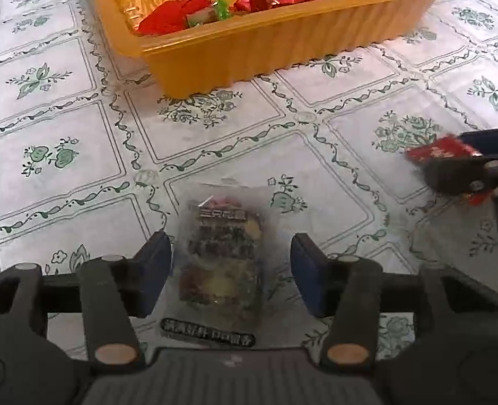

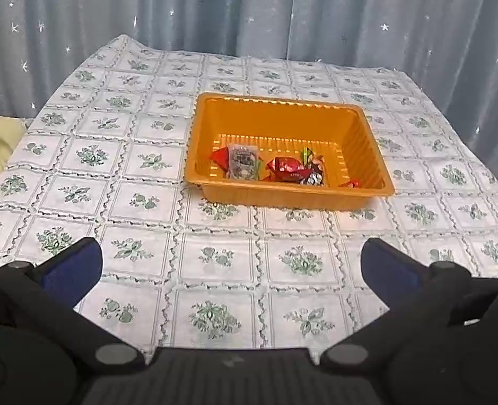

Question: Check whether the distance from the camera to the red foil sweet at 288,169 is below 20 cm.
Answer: nope

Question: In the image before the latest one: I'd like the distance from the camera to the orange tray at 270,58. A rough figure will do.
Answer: 24 cm

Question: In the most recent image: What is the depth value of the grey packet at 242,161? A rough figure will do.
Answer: 55 cm

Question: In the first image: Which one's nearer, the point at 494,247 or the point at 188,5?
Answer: the point at 494,247

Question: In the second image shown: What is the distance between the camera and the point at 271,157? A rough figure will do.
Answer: 63 cm

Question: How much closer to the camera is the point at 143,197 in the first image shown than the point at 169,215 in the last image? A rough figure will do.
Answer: 31 cm

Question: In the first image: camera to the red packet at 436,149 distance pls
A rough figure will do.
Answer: 20 cm

